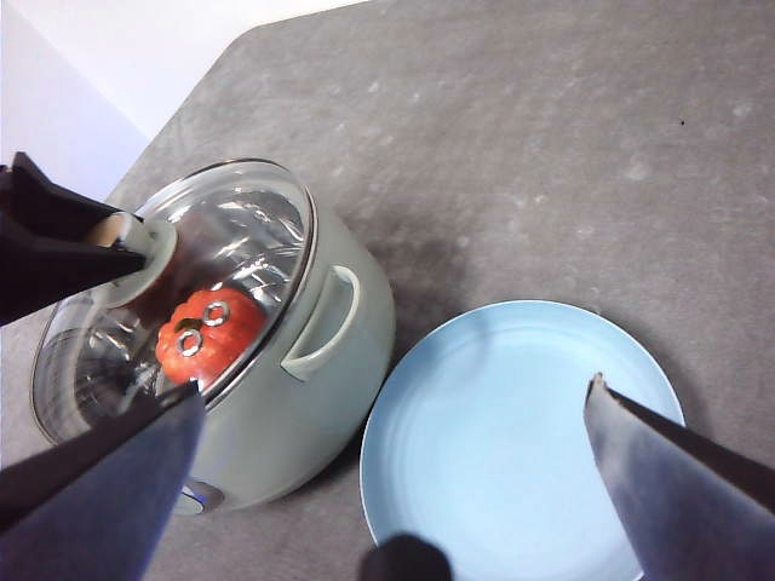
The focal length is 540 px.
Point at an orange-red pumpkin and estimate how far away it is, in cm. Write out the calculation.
Position in the image: (208, 335)
Edges: (165, 374), (246, 294)
Apparent span = sqrt((246 - 165)^2 + (374 - 294)^2) = 114 px
Physical span ≈ 8.2 cm
Distance from the camera = focal length * physical span / apparent span = 540 * 8.2 / 114 = 38.8 cm
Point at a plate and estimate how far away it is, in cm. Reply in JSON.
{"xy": [521, 449], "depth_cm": 35.0}
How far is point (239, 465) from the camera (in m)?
0.34
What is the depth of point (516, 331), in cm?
38.8
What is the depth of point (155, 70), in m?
1.18
